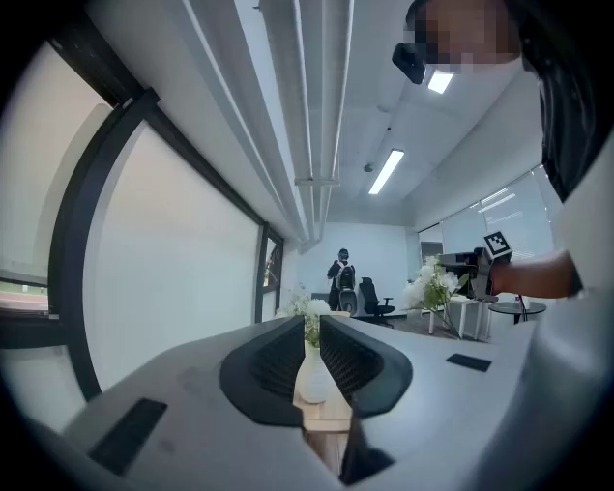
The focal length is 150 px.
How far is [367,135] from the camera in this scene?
1.852 m

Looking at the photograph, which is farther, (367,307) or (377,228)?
(377,228)

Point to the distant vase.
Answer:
(311, 376)

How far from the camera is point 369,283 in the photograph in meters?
3.121

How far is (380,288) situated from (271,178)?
3.243m

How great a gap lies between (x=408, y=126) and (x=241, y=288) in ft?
10.382

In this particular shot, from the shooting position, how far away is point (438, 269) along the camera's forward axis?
286 mm

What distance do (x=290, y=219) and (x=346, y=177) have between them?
66.93 inches

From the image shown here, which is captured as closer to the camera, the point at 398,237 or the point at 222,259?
the point at 222,259

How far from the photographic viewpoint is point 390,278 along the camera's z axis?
3.175 m

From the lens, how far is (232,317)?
1.239 m

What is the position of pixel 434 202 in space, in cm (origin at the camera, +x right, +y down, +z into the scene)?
(280.8, -95.0, 254.7)

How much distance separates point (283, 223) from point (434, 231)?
3.586 metres

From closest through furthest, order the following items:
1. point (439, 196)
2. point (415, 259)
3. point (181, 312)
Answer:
point (181, 312) < point (439, 196) < point (415, 259)

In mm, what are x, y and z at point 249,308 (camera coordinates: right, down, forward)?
(-683, 760, 1610)

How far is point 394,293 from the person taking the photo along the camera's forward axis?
3084 millimetres

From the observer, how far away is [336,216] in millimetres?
3685

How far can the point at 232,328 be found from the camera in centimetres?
122.3
